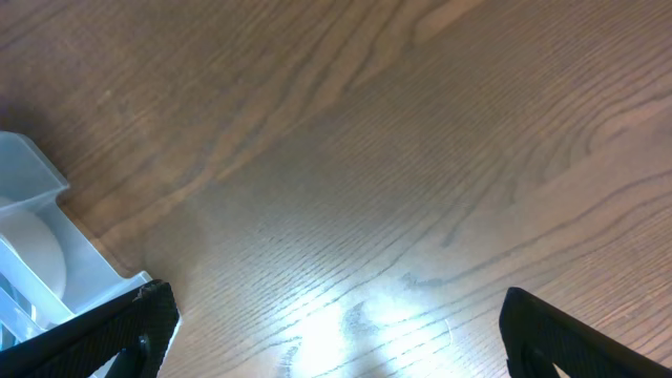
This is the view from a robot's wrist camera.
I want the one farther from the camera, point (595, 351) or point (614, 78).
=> point (614, 78)
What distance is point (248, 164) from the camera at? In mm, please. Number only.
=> 317
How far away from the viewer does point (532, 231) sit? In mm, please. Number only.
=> 339
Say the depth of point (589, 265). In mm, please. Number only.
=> 348
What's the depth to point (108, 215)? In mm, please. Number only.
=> 321
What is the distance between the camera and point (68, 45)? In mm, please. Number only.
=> 294
